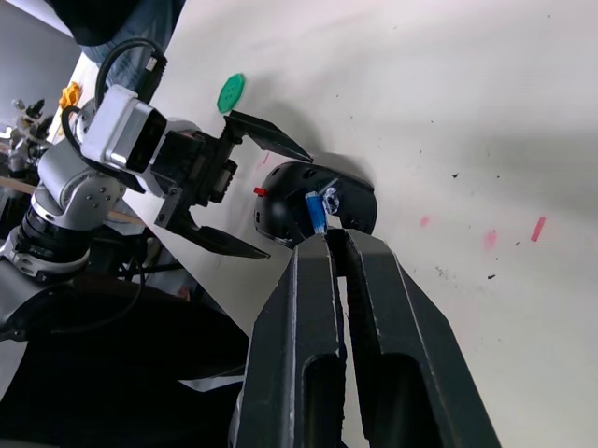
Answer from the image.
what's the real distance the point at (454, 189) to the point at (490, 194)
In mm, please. About 19 mm apart.
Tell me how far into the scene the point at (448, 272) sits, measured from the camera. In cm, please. About 17.9 cm.
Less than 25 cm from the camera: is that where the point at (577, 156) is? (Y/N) Y.
